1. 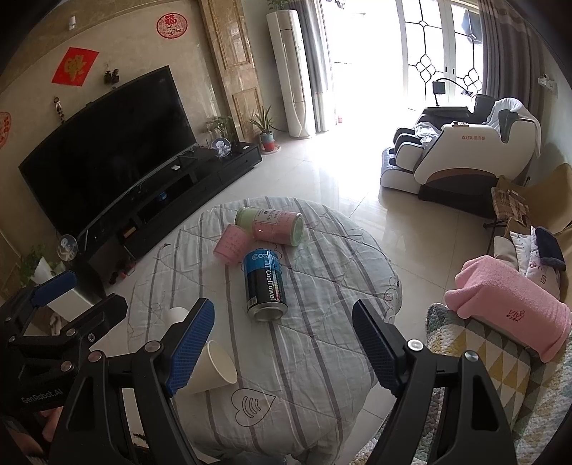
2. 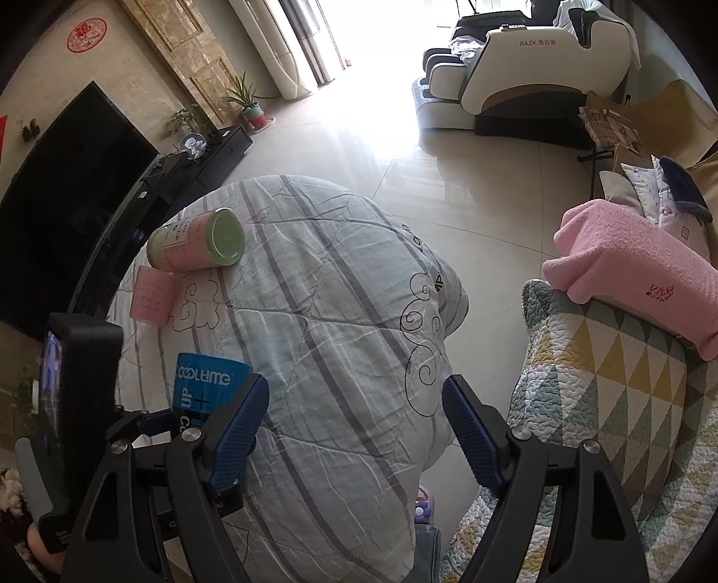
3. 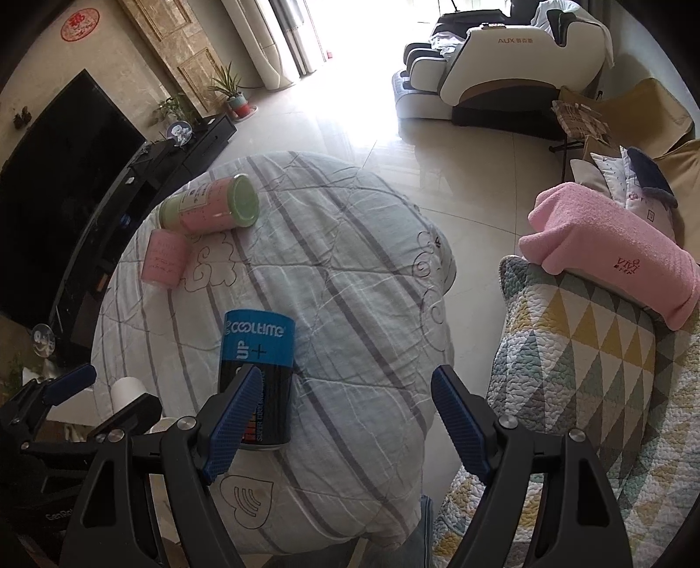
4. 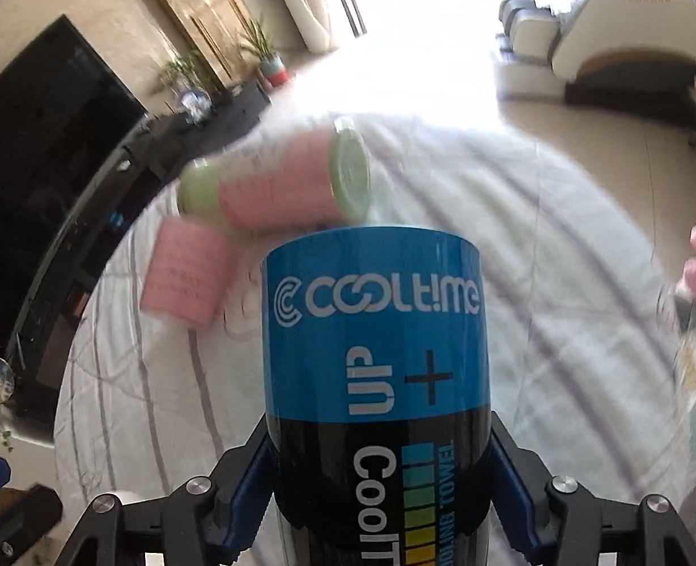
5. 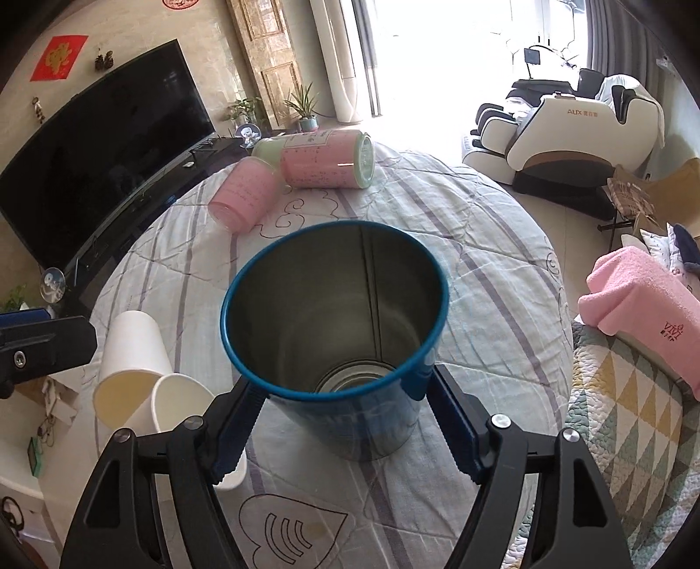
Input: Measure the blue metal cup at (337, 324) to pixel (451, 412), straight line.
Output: 0.2 ft
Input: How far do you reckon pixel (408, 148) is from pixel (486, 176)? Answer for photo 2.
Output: 1.5 ft
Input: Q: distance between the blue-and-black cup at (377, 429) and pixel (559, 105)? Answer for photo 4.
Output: 5.6 ft
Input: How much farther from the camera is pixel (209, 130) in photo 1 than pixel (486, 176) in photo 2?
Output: 2.8 ft
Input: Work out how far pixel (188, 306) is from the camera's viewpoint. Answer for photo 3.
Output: 1.0 ft
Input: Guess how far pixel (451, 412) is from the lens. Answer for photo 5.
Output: 0.3 ft
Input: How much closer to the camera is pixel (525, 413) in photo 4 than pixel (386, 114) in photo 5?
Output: 7.1 ft
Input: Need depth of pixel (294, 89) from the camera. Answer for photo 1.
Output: 6.9 ft
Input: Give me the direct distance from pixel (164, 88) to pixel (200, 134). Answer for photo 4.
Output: 1.6 ft
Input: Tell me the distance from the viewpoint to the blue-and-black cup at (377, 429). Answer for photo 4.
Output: 0.2 ft
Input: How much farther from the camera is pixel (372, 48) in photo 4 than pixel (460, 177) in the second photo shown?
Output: 2.7 ft
